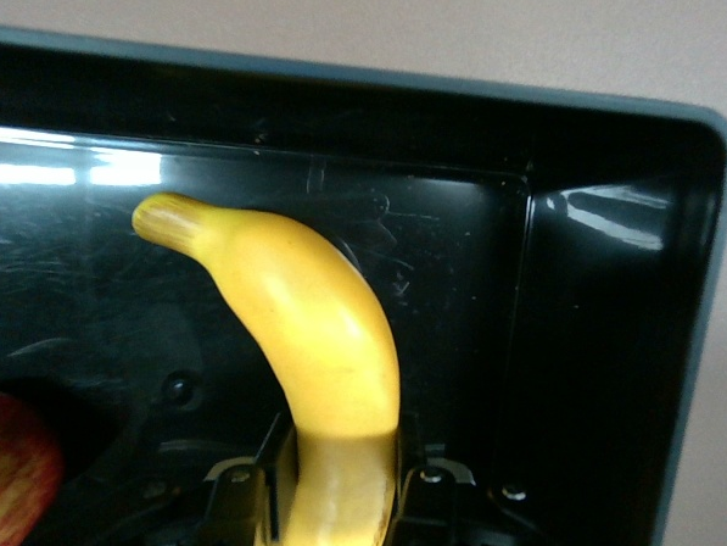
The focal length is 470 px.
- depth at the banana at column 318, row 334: 124mm
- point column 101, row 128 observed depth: 188mm
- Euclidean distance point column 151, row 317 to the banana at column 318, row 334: 116mm
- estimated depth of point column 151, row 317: 207mm
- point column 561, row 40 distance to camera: 202mm
